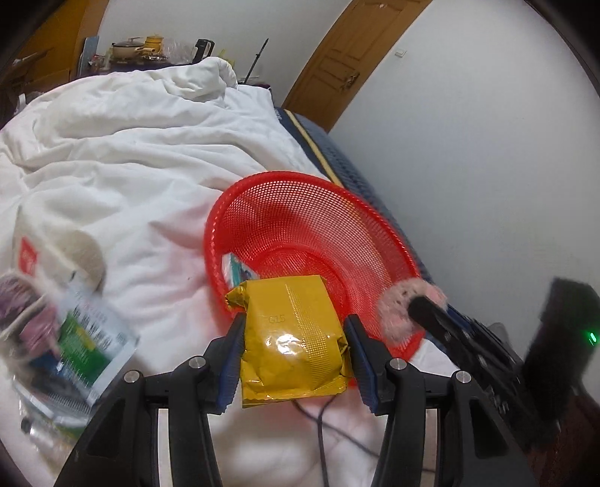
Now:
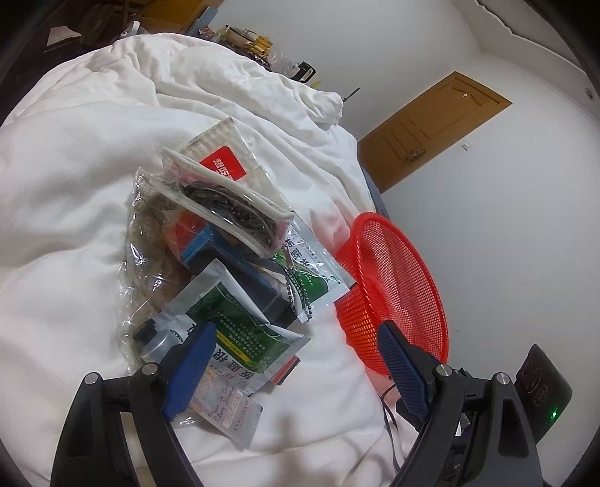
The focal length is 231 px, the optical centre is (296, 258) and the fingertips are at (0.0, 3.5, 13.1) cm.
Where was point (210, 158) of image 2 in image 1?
[21, 253]
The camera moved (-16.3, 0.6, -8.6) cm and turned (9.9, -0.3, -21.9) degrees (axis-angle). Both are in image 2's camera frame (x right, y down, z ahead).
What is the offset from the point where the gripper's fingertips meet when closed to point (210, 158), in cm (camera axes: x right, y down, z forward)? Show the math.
In image 1: (21, 253)
Lens distortion: too large to triangulate
Depth by eye ≈ 18.6 cm
Right of the camera ≈ -7.9 cm
Down from the camera ≈ -9.1 cm
Offset = (right, down, depth) - fingertips = (-7.9, -9.1, 18.6) - (0.0, 3.5, 13.1) = (-7.9, -12.6, 5.5) cm
Would the fingertips close on that exact spot? no
